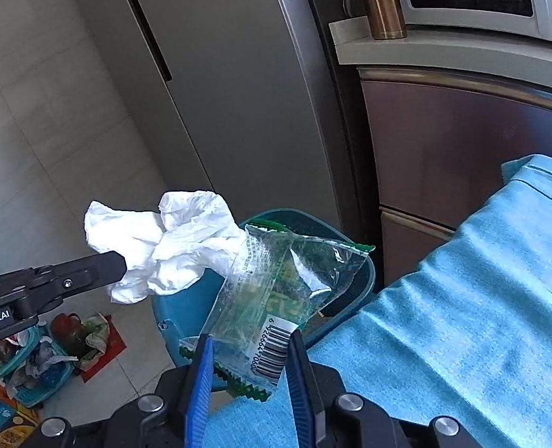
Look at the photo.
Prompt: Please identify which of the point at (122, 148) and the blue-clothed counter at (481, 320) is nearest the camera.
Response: The blue-clothed counter at (481, 320).

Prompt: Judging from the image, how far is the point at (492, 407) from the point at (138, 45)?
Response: About 1.06 meters.

